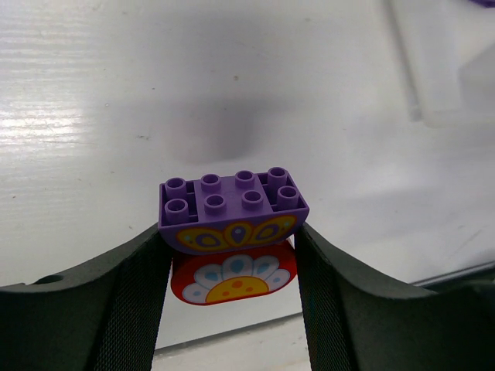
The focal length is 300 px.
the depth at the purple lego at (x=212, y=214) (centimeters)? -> The purple lego at (x=212, y=214) sits about 12.0 centimetres away.
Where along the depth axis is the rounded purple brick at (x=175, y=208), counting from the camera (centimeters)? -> Depth: 12.5 centimetres.
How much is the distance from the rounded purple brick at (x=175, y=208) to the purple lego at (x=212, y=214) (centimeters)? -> About 1.7 centimetres, straight-line.
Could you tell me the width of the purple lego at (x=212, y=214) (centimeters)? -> About 3.4 centimetres across.
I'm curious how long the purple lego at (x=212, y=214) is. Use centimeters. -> Probably 6.1 centimetres.
